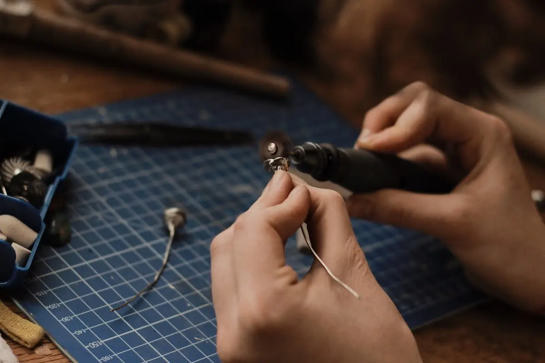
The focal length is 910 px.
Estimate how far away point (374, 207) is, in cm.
48.2
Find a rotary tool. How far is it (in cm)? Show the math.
Position in the image: (354, 167)
Endpoints: (260, 146), (454, 186)
Size in the image = √((454 - 260)² + (186 - 146)²) = 198 px
Actual size ≈ 10.2 cm
Distance from the camera = focal length × actual size / size in the image = 910 × 10.2 / 198 = 46.9 cm
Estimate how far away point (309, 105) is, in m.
0.665
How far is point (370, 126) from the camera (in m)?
0.500
